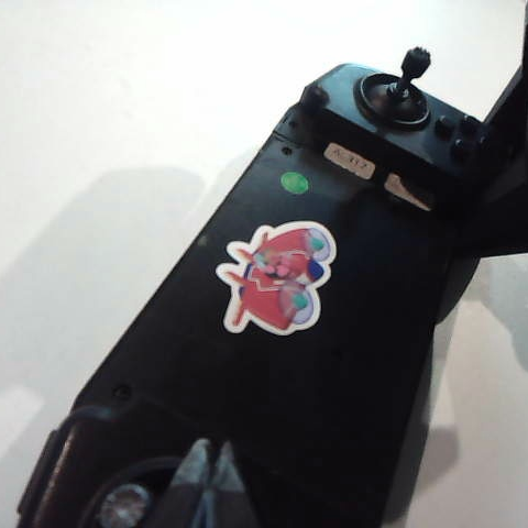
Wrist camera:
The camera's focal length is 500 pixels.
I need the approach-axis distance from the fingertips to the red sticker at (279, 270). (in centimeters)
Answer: 6.9 cm
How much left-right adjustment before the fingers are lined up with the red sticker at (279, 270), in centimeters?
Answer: right by 1.4 cm
